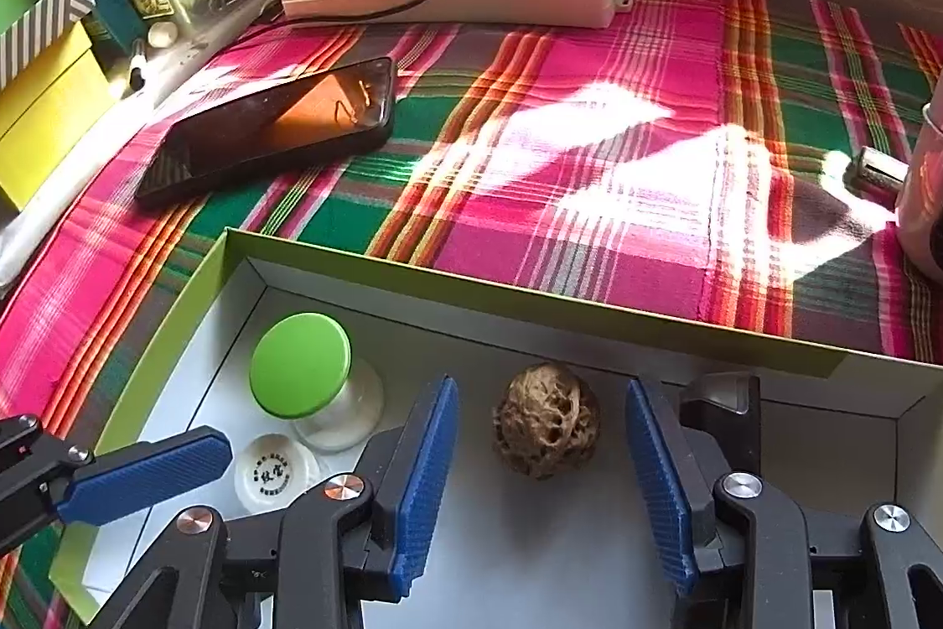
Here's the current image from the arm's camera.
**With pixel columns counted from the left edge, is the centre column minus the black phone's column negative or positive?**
positive

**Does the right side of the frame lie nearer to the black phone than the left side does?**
no

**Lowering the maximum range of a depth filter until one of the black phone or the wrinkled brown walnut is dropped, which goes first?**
the black phone

